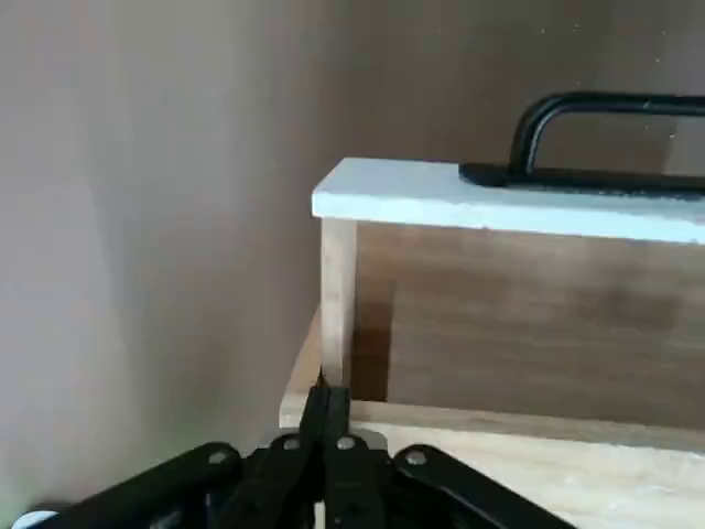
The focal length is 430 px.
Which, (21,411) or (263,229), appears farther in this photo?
(21,411)

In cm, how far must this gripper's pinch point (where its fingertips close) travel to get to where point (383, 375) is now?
5.7

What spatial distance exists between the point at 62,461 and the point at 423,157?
52.0 cm

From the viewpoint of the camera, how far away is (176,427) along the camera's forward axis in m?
0.45

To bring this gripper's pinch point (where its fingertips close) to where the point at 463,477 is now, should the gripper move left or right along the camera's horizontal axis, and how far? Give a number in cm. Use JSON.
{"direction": "right", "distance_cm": 3.2}

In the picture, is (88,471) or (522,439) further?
(88,471)

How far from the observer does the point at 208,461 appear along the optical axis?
10.1 cm

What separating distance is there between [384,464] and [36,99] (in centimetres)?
38.4

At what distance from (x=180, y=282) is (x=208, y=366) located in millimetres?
90

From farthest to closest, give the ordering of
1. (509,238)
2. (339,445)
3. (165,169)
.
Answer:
(165,169)
(509,238)
(339,445)

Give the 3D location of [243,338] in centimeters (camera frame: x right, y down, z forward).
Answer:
(-10.3, 6.3, 39.7)

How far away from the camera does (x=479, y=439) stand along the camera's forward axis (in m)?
0.16

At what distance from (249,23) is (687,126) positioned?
1.023ft

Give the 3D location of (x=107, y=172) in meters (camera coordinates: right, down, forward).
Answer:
(-0.202, -0.080, 0.347)

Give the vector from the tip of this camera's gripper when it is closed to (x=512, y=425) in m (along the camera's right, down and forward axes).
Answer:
(0.069, 0.009, 0.007)

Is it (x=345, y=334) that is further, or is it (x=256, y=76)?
(x=256, y=76)

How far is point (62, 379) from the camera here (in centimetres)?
43.9

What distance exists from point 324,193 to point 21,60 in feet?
1.10

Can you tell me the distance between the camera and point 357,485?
87 millimetres

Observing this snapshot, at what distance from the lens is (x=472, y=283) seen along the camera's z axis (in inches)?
7.61

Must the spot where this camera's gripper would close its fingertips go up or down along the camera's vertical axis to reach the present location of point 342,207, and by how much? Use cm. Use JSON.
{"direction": "up", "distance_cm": 6.9}

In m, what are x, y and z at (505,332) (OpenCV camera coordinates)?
(0.070, 0.029, 0.198)

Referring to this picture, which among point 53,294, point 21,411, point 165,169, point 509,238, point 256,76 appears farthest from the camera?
point 21,411

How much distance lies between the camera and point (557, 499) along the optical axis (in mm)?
169

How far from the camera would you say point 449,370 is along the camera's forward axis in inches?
8.05

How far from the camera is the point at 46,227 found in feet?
1.22

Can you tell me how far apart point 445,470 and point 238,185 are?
292 millimetres
